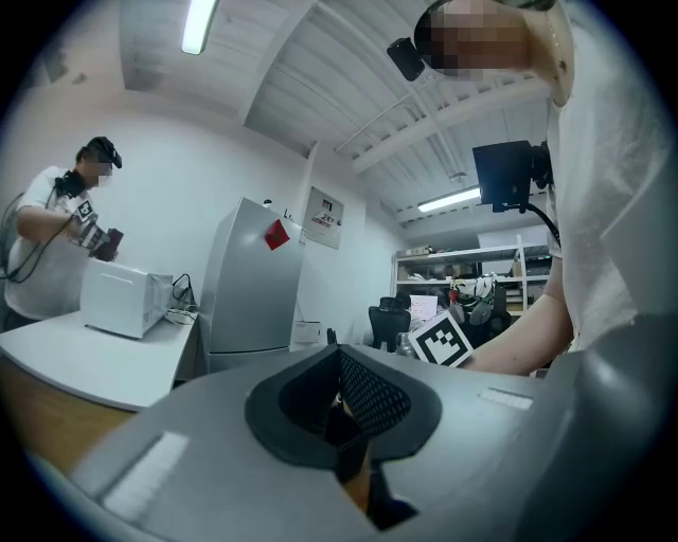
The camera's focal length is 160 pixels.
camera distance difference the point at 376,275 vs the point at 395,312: 3.2 feet
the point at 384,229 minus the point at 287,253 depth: 6.1 feet
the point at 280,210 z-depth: 5.2 feet
